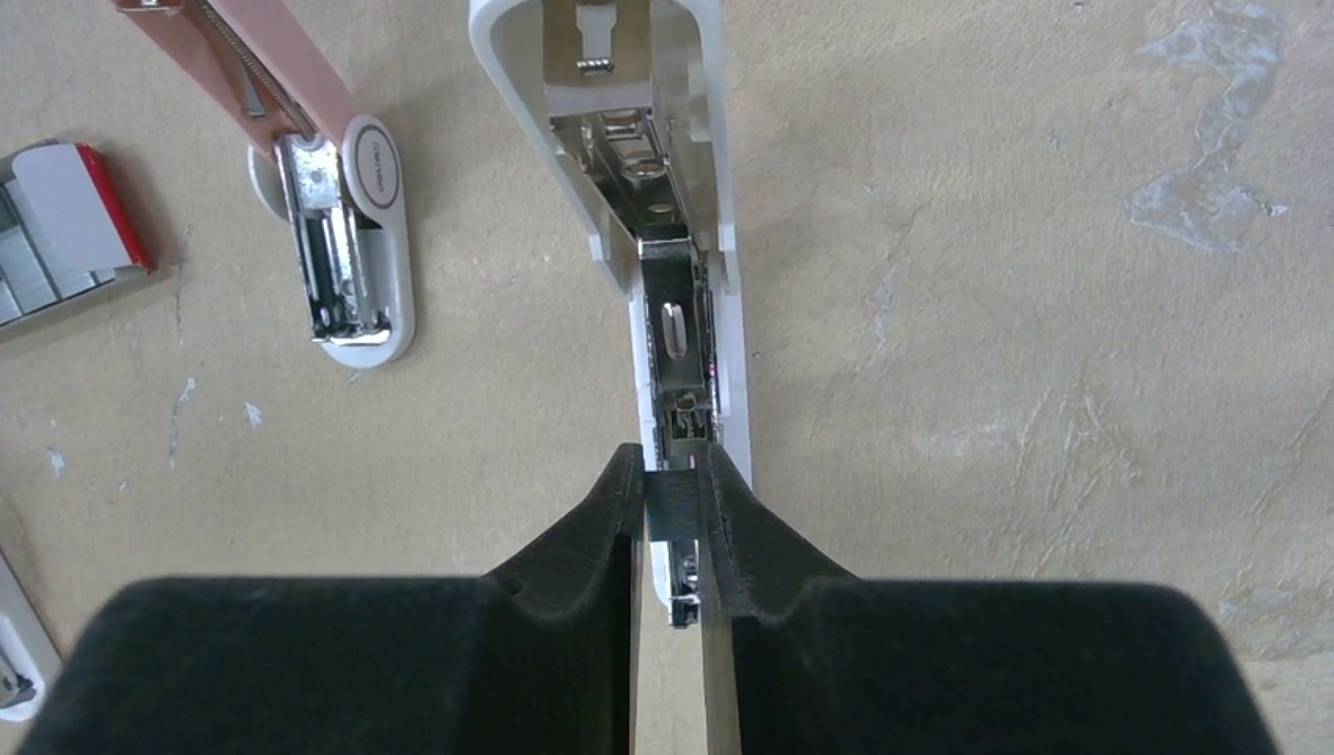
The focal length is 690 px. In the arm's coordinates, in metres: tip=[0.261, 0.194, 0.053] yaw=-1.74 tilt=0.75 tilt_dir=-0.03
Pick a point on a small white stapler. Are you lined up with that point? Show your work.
Small white stapler: pixel (604, 66)
Where the gripper would land if it went straight down: (694, 418)
Error right in the image ≈ 0.002 m
Error up in the image ≈ 0.062 m
Image right, in the arm's axes = (cos(yaw), sin(yaw)) = (cos(-1.74), sin(-1.74)) = (-0.168, -0.986)
Image up, in the arm's axes = (-sin(yaw), cos(yaw)) = (0.986, -0.168)
Move = error right * image right + error up * image up = 0.002 * (-0.168, -0.986) + 0.062 * (0.986, -0.168) = (0.061, -0.012) m
New position = tip + move = (0.261, 0.194) + (0.061, -0.012) = (0.322, 0.182) m
Distance to move = sqrt(0.061^2 + (-0.012)^2) = 0.062 m
Lined up (within 0.02 m)? 0.062 >= 0.02, so no
